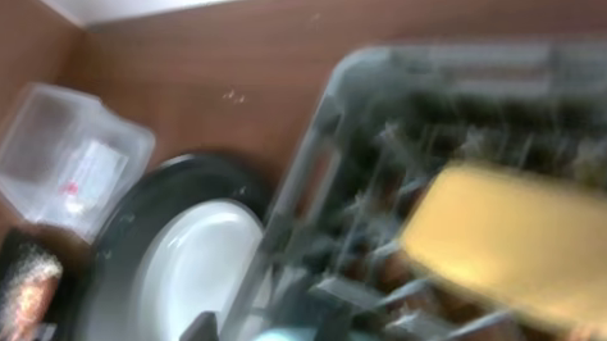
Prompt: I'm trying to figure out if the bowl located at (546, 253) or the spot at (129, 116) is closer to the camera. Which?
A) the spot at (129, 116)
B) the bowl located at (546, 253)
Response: B) the bowl located at (546, 253)

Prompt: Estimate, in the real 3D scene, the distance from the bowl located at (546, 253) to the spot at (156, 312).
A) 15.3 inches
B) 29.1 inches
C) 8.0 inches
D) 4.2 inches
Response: A) 15.3 inches

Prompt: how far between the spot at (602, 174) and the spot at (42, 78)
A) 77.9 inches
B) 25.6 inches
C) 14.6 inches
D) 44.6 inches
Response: D) 44.6 inches

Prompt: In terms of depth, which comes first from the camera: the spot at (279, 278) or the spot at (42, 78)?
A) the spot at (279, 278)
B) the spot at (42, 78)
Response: A) the spot at (279, 278)

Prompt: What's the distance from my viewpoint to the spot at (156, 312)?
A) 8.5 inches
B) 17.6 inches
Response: B) 17.6 inches

